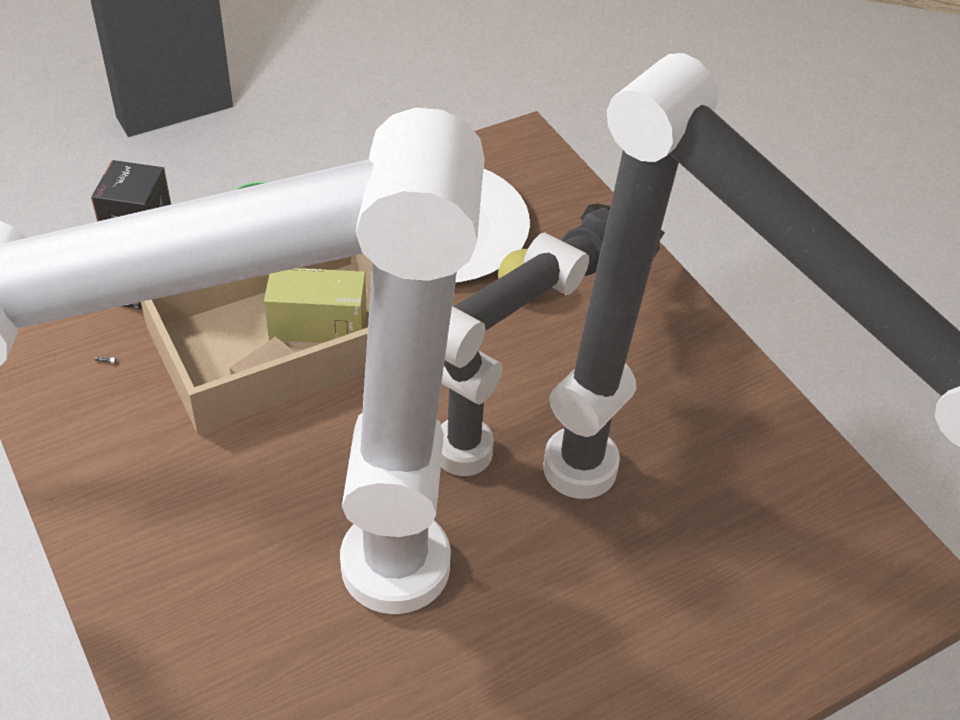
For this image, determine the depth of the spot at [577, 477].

4.8 feet

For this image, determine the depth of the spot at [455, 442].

4.8 feet

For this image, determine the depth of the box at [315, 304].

5.2 feet

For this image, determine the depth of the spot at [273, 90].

11.4 feet

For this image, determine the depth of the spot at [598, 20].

12.4 feet

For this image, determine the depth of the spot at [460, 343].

4.2 feet

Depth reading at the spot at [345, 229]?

3.2 feet

